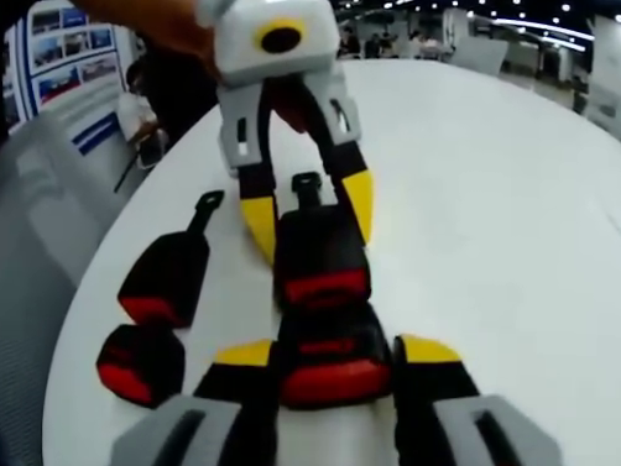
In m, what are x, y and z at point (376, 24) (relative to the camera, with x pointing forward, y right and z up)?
(4.344, 1.402, 4.719)

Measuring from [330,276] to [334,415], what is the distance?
71mm

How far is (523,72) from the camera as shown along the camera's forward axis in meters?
3.087

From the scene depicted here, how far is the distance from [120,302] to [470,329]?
0.212 m

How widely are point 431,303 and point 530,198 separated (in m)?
0.178

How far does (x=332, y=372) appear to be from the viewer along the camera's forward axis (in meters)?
0.090

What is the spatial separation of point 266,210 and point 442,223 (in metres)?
0.133

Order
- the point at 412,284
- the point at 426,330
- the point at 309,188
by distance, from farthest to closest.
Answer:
the point at 309,188, the point at 412,284, the point at 426,330

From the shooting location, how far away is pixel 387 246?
17.7 centimetres

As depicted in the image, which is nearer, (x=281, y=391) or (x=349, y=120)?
(x=281, y=391)

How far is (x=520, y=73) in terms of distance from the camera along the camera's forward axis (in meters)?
3.184

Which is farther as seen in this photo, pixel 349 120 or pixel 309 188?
pixel 309 188

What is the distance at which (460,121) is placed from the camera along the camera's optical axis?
35.6 cm

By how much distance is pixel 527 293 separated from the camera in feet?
0.409

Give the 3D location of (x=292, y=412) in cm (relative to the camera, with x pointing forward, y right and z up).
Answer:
(10.4, -1.0, -8.7)

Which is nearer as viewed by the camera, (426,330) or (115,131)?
(426,330)

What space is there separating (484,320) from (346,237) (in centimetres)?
9.7

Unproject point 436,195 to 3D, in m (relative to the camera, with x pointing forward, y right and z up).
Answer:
(0.214, 0.112, 0.033)

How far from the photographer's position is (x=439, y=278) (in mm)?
150

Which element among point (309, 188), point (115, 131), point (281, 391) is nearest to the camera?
point (281, 391)

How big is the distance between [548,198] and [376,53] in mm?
5889

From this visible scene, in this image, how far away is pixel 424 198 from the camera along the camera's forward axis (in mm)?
213

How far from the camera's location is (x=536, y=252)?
0.478ft
